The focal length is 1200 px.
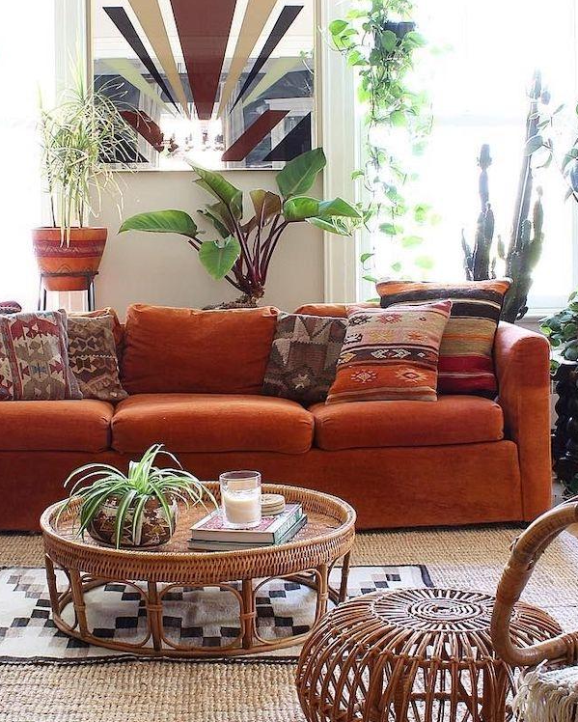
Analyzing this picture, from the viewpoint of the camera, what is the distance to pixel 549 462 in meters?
4.17

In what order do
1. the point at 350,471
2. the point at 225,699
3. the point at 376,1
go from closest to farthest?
the point at 225,699
the point at 350,471
the point at 376,1

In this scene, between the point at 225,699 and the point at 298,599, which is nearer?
the point at 225,699

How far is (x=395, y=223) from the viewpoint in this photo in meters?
5.43

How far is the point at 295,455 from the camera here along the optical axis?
13.5 feet

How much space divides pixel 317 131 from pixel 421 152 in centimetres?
47

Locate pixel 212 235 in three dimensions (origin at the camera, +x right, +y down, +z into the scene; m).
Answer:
(-0.34, -0.57, 5.38)

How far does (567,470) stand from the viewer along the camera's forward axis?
4.83 meters

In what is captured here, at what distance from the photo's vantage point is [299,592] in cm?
350

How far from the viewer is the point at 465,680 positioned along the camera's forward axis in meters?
2.74

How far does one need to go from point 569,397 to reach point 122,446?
182 centimetres

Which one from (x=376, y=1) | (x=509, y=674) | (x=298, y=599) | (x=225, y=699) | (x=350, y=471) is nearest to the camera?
(x=509, y=674)

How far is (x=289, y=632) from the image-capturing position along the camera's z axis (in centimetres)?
315

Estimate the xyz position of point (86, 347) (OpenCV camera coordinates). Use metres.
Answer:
(-0.78, -0.05, 4.56)

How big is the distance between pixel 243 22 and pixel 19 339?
188 cm

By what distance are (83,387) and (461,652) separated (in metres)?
2.59

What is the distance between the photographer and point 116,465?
411cm

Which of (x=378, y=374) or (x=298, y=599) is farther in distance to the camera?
(x=378, y=374)

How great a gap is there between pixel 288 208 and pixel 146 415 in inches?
53.8

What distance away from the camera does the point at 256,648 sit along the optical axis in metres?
3.01

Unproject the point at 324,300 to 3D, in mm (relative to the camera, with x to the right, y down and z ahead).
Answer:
(160, -273, 5444)

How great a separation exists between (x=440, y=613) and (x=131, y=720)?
76cm
